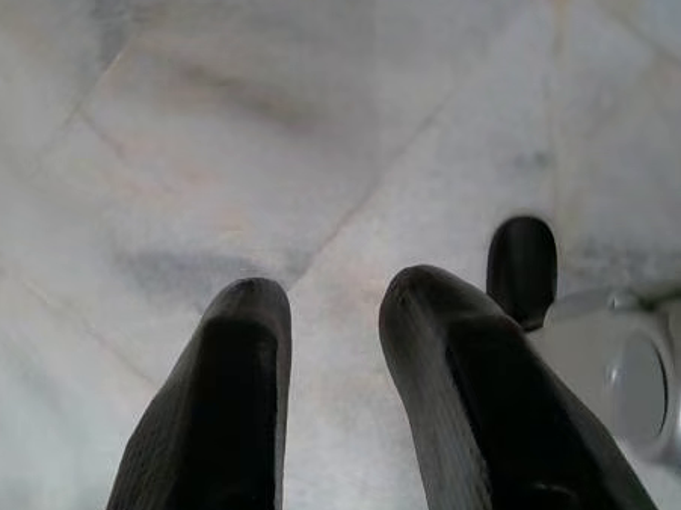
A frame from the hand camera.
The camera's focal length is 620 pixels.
<question>Tell me the distance between the camera and the point at (612, 68). Give it in m. Format: JSON</question>
<answer>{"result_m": 0.684}</answer>
<question>how far away is the point at (560, 186) from the camera in this shot
Give it in m. Format: JSON</question>
<answer>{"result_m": 0.681}</answer>
<question>Where along the depth axis is the point at (136, 307), counting from the camera (m)? Format: JSON</question>
<answer>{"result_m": 0.688}</answer>
<question>Find the depth of the point at (428, 157). Give it in m. Format: JSON</question>
<answer>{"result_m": 0.685}</answer>
<question>How far is the point at (378, 417) from where the picture was taken (m)? Format: JSON</question>
<answer>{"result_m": 0.680}</answer>
<question>camera to the point at (604, 210) distance pls
Give it in m. Format: JSON</question>
<answer>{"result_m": 0.680}</answer>
